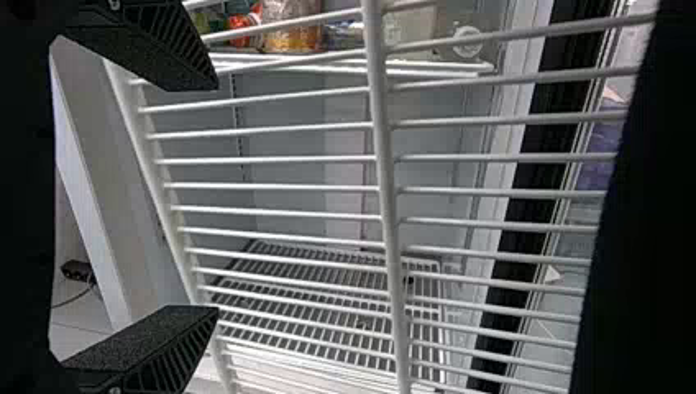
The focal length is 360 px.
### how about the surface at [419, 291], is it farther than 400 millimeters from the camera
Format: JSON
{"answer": true}

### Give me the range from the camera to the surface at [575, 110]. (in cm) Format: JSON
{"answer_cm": 24.5}

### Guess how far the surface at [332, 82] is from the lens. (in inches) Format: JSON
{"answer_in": 28.3}

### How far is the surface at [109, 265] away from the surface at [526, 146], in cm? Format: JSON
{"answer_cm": 53.4}

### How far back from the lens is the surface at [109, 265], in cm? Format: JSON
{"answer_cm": 48.8}

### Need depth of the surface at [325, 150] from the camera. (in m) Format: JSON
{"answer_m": 0.784}

